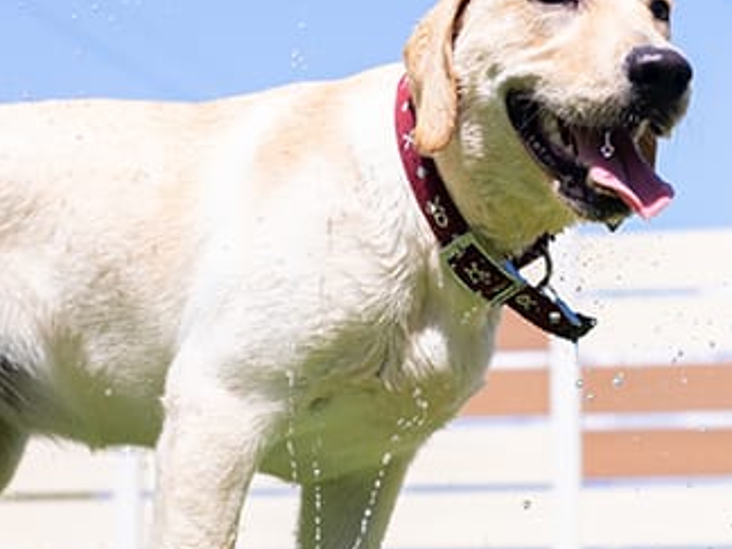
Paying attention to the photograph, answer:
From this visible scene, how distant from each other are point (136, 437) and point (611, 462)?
16.3ft

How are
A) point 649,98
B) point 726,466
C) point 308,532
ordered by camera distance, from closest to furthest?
1. point 649,98
2. point 308,532
3. point 726,466

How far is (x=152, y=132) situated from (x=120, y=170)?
0.41 feet

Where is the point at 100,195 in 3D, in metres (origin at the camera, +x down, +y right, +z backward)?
(-0.17, -0.55, -3.87)

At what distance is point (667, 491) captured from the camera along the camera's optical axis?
8.56 meters

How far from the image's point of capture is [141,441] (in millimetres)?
3971

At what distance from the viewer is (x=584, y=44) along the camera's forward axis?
333 cm

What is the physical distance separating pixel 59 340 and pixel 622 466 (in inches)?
202

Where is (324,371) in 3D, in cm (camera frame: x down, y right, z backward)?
(18, -8, -347)

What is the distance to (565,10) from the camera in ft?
11.2

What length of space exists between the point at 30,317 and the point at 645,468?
17.1 ft

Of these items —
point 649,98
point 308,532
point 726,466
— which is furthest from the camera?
point 726,466

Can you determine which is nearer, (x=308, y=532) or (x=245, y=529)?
(x=308, y=532)

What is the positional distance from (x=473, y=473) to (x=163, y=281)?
200 inches

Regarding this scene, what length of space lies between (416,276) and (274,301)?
0.27m

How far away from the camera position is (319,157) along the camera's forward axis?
3601 mm

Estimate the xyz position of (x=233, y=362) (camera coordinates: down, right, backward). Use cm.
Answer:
(16, -24, -344)

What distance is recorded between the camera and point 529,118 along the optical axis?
3.43 metres

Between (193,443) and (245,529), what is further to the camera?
(245,529)

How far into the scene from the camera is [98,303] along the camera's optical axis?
3.82 meters

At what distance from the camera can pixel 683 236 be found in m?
8.41

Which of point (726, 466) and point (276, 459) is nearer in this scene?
point (276, 459)

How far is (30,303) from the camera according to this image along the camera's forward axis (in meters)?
3.87
